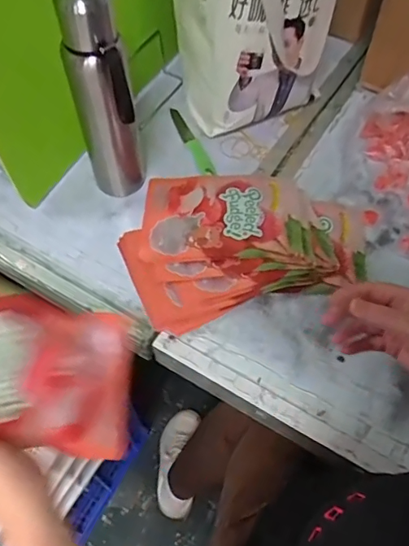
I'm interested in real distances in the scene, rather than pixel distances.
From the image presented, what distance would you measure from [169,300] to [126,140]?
23.6cm

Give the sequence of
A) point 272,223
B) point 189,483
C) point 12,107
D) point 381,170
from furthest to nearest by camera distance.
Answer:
1. point 189,483
2. point 381,170
3. point 272,223
4. point 12,107

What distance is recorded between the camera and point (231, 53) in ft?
2.441

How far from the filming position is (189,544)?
1.066 m

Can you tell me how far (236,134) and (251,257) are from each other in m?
0.274

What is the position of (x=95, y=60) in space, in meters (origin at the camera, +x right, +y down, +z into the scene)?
(-0.125, -0.239, 0.599)

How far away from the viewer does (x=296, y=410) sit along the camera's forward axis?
1.924 ft

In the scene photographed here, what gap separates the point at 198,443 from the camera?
3.417ft

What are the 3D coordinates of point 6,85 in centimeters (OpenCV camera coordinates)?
(-23.4, -21.7, 60.9)

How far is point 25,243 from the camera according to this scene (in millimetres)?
730

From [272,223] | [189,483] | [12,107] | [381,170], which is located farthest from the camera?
[189,483]

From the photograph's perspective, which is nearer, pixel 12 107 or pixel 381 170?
pixel 12 107

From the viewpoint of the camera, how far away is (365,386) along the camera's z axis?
0.607 m

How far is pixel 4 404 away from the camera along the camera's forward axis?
0.416 m

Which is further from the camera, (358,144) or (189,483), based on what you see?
(189,483)

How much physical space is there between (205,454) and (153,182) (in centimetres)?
60.9

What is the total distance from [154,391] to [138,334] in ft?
2.124

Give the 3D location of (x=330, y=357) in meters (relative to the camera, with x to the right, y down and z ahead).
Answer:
(0.163, 0.112, 0.627)

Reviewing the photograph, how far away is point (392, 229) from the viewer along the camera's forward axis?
73.3 cm

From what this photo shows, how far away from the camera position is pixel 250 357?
2.053 feet

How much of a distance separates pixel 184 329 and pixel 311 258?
19.9cm

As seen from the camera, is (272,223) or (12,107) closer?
(12,107)

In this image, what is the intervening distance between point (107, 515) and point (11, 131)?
34.56 inches
